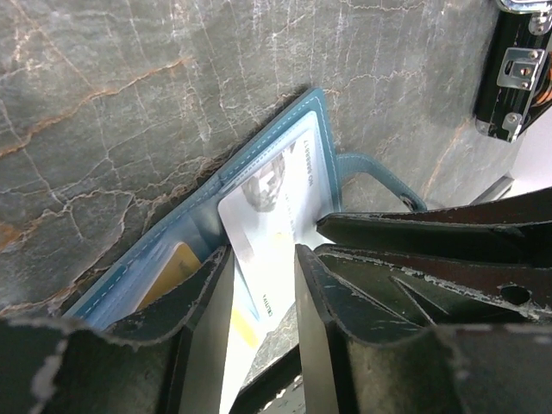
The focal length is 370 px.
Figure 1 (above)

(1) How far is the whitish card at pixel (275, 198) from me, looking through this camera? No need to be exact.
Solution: 15 cm
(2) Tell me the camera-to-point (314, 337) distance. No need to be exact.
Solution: 8 cm
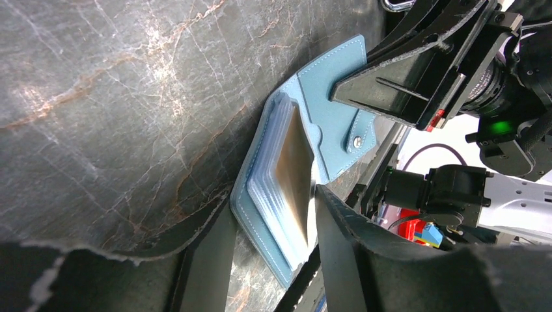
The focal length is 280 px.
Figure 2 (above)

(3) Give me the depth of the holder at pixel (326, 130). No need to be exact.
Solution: 21 cm
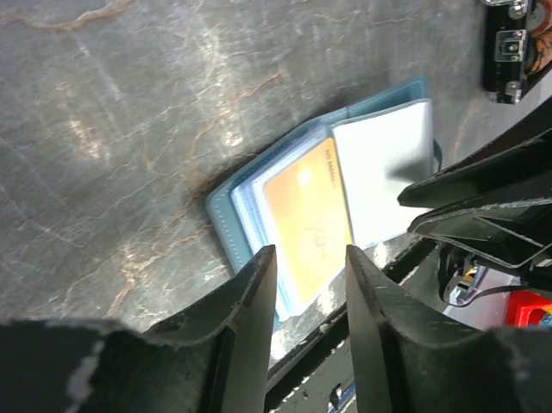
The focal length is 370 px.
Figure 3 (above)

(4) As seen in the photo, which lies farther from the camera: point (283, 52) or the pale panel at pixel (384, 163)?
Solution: the pale panel at pixel (384, 163)
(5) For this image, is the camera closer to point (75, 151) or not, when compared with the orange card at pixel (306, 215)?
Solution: yes
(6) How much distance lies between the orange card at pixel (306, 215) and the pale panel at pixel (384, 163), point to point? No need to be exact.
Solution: 6 cm
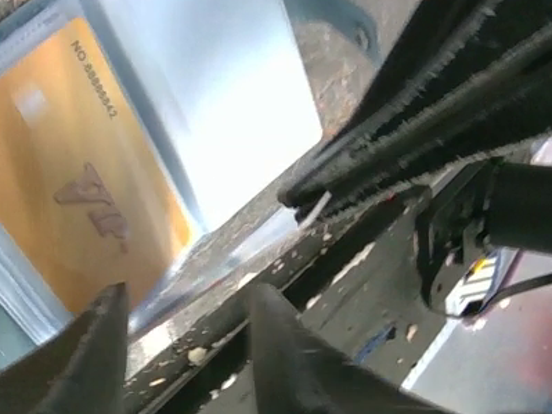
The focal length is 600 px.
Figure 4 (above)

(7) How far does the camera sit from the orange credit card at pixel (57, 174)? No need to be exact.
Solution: 16 cm
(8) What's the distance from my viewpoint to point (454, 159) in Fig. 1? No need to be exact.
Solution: 34 cm
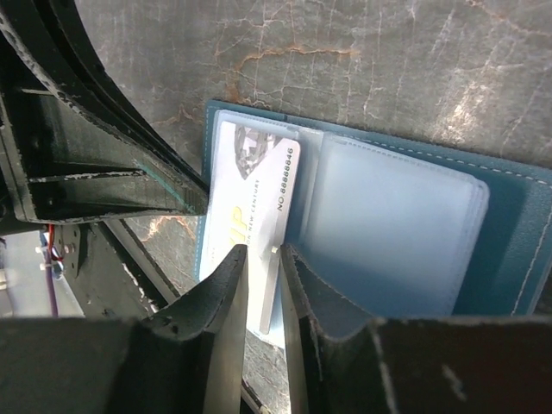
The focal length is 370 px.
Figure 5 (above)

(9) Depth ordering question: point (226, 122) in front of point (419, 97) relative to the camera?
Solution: no
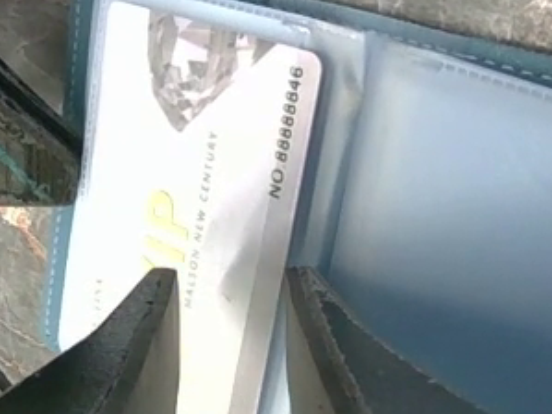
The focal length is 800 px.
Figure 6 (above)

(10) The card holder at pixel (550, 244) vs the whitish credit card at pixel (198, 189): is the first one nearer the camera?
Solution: yes
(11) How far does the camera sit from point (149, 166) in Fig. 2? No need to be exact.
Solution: 11 cm
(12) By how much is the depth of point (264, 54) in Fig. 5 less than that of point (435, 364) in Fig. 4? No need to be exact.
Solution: 28 cm
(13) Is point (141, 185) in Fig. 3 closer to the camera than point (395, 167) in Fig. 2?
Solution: yes
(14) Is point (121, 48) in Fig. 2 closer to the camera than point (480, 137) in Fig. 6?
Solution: yes
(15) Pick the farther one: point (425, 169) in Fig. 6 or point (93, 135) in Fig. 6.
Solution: point (93, 135) in Fig. 6
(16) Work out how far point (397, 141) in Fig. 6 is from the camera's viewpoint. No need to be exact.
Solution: 14 cm
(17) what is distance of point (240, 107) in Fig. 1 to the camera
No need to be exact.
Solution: 13 cm
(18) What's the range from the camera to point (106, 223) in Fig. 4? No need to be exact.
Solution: 18 cm
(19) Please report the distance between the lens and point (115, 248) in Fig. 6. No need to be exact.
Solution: 18 cm
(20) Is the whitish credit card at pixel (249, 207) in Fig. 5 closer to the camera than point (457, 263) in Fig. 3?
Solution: yes
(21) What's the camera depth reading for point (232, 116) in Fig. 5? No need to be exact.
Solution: 17 cm
